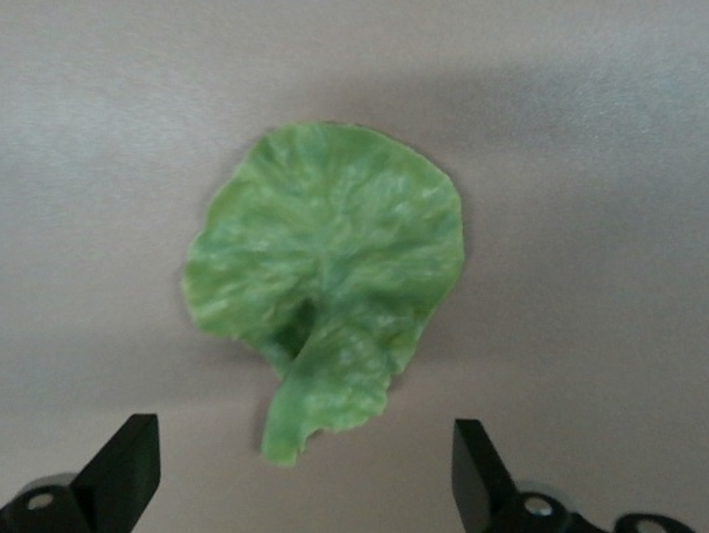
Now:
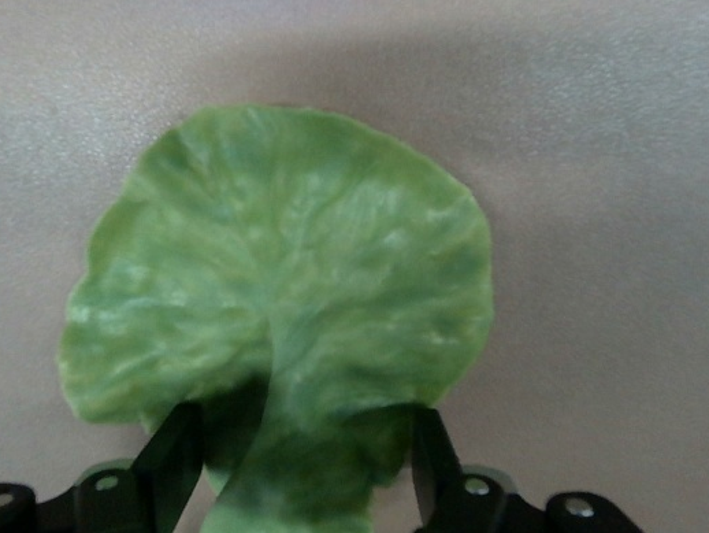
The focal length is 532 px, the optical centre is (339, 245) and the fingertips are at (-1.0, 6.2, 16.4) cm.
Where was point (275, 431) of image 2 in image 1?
[323, 329]
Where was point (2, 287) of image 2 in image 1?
[146, 237]
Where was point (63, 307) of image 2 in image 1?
[186, 251]
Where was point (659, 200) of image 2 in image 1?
[572, 185]
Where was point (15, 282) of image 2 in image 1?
[155, 235]
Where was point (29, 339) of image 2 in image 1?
[161, 271]
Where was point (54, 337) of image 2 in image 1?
[178, 270]
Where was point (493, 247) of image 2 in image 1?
[463, 214]
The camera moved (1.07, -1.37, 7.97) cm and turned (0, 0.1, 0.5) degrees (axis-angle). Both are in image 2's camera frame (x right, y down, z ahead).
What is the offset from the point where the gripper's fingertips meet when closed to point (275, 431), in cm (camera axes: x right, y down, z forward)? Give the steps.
Match in image 1: (323, 329)
Lens distortion: small
Without the rotation = (323, 329) rotated by (0, -0.1, -0.5) degrees = (323, 329)
Parallax in y = 329 - 431 = -102 px
Pixels from centre = 329 - 245 = 84 px
Depth = (focal length * move down - pixels from centre * move ahead) / parallax = (532 * (-1.37) - 84 * 7.97) / (-102) = (-728.84 - 669.48) / (-102) = -1398.32 / (-102) = 13.7 cm
Right of the camera = (x - centre x) * depth / focal length = (275 - 339) * 13.7 / 532 = -1.6 cm
Down from the camera = (y - centre y) * depth / focal length = (431 - 245) * 13.7 / 532 = 4.8 cm
Offset = (right, down, depth) - fingertips = (-1.6, 4.8, 13.7) - (-1.0, 6.2, 16.4) = (-0.6, -1.4, -2.7) cm
Would the fingertips close on that exact spot? maybe
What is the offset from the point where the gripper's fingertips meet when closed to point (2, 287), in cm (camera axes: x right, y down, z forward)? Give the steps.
Match in image 1: (146, 237)
Lens distortion: small
Without the rotation = (146, 237) rotated by (0, -0.1, -0.5) degrees = (145, 239)
Parallax in x = 145 - 2 = 143 px
Pixels from centre = 145 - 339 = -194 px
Depth = (focal length * move right - pixels from centre * move ahead) / parallax = (532 * 1.07 - (-194) * 7.97) / 143 = (569.24 - (-1546.18)) / 143 = 2115.42 / 143 = 14.8 cm
Right of the camera = (x - centre x) * depth / focal length = (2 - 339) * 14.8 / 532 = -9.4 cm
Down from the camera = (y - centre y) * depth / focal length = (287 - 245) * 14.8 / 532 = 1.2 cm
Offset = (right, down, depth) - fingertips = (-9.4, 1.2, 14.8) - (-1.0, 6.2, 16.4) = (-8.4, -5.0, -1.6) cm
Would the fingertips close on that exact spot? no
